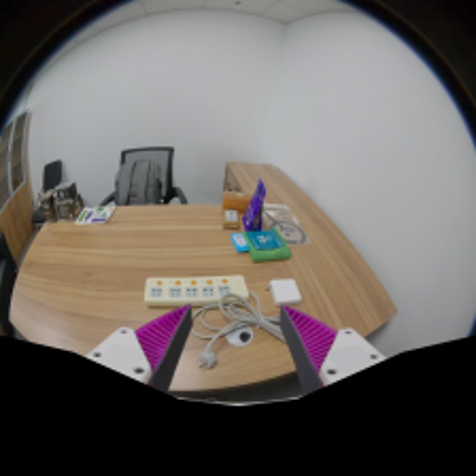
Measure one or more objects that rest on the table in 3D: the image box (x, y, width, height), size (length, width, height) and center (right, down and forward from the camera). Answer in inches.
- coiled grey cable: [191, 291, 94, 77]; [8.5, 6.3, 1.3]; [-0.2, 8.2, 16.0] in
- white square adapter: [270, 278, 32, 28]; [3.1, 2.9, 1.1]; [5.2, 6.3, 20.1] in

